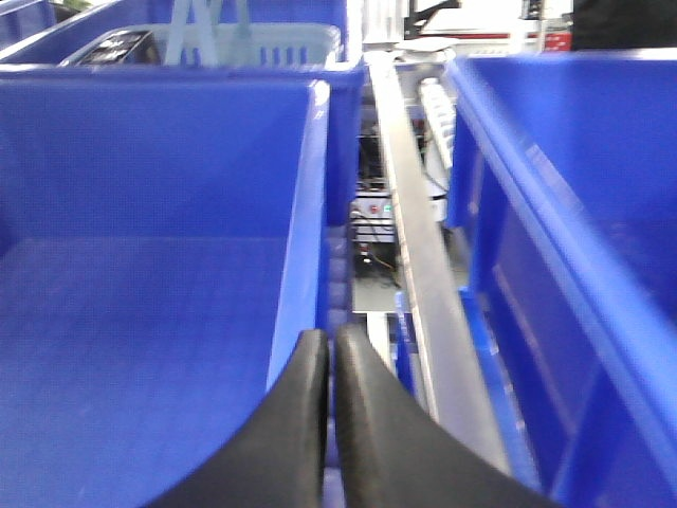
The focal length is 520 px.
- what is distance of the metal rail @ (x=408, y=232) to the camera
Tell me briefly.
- That's 490 mm.
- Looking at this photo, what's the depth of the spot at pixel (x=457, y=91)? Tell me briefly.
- The depth is 419 mm.
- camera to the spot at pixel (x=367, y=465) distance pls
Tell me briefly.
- Around 69 mm.
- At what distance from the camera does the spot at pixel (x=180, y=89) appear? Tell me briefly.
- Looks like 428 mm.
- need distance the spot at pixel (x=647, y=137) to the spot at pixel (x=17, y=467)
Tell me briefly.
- They're about 553 mm apart.
